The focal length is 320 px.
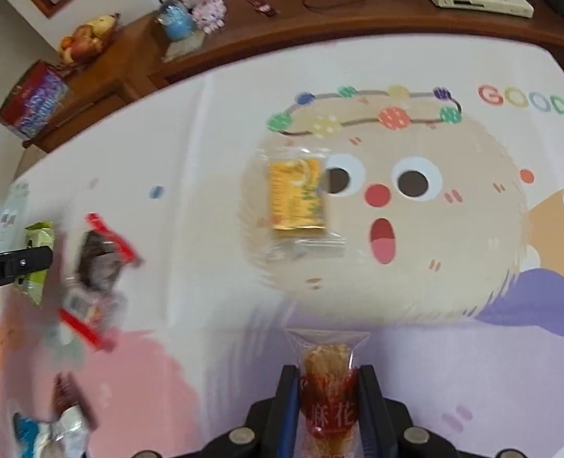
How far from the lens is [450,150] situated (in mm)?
167

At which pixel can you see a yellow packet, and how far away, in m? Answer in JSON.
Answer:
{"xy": [298, 196], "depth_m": 0.159}

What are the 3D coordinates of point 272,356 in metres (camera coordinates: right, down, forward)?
(-0.006, 0.064, 0.151)

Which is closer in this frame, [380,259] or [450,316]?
[450,316]

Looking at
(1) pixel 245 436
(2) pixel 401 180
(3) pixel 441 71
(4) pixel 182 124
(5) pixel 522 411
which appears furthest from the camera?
(4) pixel 182 124

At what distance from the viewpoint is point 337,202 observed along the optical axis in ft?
0.566

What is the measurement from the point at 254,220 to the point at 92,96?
2.735ft

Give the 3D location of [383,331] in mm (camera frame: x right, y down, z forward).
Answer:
(48, 48, 141)

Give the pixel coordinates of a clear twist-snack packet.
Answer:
[328, 418]

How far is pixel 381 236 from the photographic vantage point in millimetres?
158

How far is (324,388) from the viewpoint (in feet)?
0.321

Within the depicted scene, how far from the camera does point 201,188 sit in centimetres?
20.4

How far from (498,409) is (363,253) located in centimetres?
10.7

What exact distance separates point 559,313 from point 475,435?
0.080m

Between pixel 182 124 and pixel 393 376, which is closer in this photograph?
pixel 393 376

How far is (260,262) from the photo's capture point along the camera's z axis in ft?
0.563

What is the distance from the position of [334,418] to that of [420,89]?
0.204 metres

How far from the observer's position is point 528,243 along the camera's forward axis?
0.134 meters

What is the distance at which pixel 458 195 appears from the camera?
0.155m
